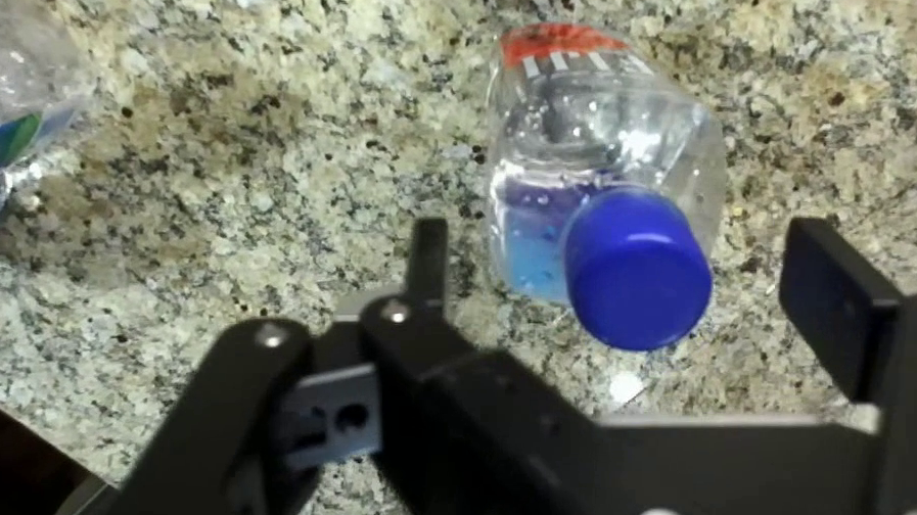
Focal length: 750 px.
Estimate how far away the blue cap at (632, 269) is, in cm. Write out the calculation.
Real size ≈ 3.5 cm
Endpoints: (595, 196), (670, 342)
Size in the image = √((670 - 595)² + (342 - 196)²) = 164 px
Depth = focal length · real size / size in the image = 750 · 3.5 / 164 = 16.0 cm
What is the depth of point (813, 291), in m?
0.155
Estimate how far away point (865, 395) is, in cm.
13.2
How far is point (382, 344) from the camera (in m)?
0.113
